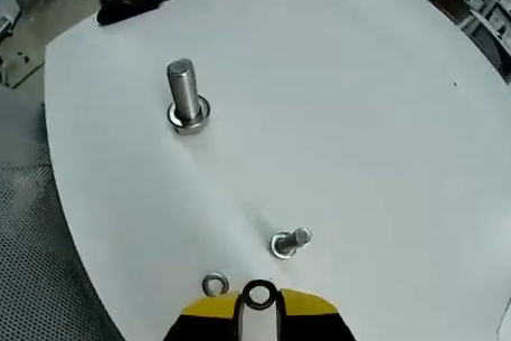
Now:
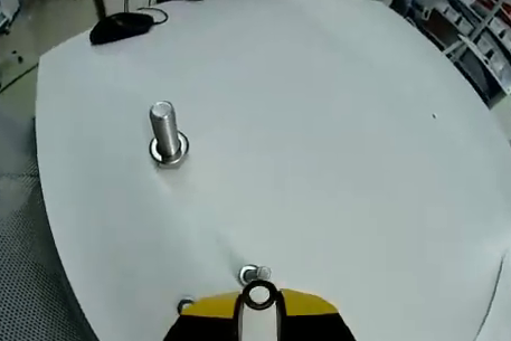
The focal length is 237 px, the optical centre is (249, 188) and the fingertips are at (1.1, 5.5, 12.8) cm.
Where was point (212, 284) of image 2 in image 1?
[239, 257]
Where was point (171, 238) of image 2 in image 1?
[193, 208]
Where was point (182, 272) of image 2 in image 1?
[206, 246]
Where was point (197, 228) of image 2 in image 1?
[221, 196]
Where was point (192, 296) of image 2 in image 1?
[219, 272]
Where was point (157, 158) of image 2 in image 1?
[175, 123]
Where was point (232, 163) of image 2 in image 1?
[255, 127]
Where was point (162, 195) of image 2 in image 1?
[182, 162]
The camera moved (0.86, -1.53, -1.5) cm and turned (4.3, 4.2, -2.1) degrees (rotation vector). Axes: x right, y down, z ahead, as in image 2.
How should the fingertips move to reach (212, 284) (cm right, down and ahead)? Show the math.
In image 1: (239, 257)
Lens distortion: small
With the camera's turn undone = (239, 257) rotated by (-4.3, -4.2, 2.1) degrees = (218, 277)
Shift in y = 277 - 284 = -7 px, too small to triangulate
Estimated depth: about 17.8 cm
Right of the camera: about -3.0 cm
Down from the camera: about 7.8 cm
From the fingertips = (right, down, depth) - fingertips = (-3.0, 7.8, 17.8) - (1.1, 5.5, 12.8) = (-4.1, 2.3, 5.0) cm
Between the fingers? no
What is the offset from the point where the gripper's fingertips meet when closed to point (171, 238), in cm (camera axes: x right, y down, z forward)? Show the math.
In image 1: (193, 208)
Lens distortion: too large to triangulate
Estimated depth: about 18.7 cm
Right of the camera: about -6.5 cm
Down from the camera: about 4.2 cm
From the fingertips = (right, down, depth) - fingertips = (-6.5, 4.2, 18.7) - (1.1, 5.5, 12.8) = (-7.6, -1.3, 5.9) cm
Between the fingers? no
